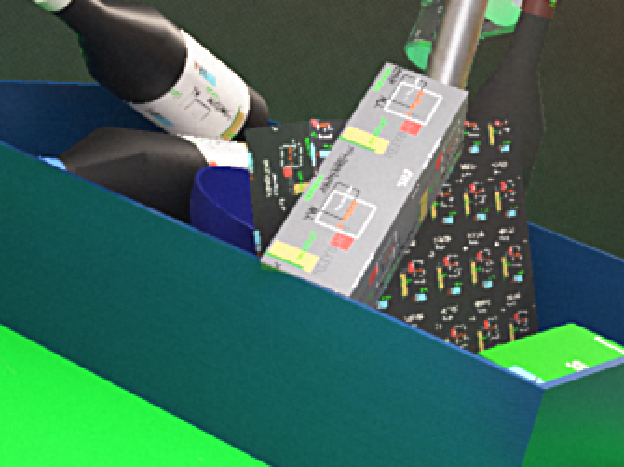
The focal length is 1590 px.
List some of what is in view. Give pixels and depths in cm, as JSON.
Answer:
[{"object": "box", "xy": [373, 186], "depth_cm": 102.6}, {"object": "bottle", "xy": [151, 62], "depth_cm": 127.1}]

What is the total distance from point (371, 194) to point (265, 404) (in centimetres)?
14.9

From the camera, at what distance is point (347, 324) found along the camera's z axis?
0.966 m

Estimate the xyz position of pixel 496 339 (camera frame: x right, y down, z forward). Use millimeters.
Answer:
(142, 82, 1221)

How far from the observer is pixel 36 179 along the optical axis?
3.606 feet

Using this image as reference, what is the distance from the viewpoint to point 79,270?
1082mm

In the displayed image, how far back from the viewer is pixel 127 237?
1057 millimetres

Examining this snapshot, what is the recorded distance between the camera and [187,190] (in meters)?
1.244

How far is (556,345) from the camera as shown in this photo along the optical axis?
114.4 cm

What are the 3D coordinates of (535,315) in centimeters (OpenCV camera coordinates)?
(18.1, 6.7, 128.1)

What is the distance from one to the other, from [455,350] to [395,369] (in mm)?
43

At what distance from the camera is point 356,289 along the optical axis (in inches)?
38.87

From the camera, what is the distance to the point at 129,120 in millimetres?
1471
